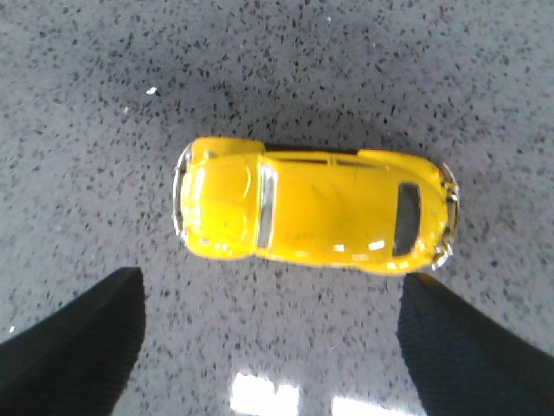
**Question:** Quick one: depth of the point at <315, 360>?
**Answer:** 18.9 cm

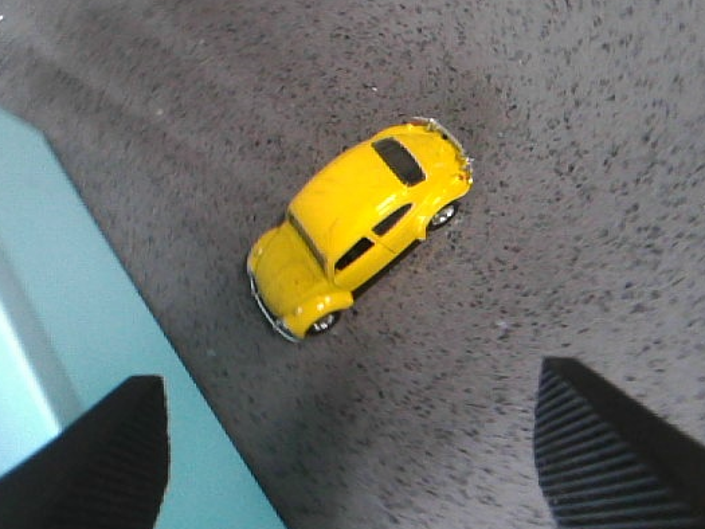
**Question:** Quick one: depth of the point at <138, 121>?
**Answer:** 36.6 cm

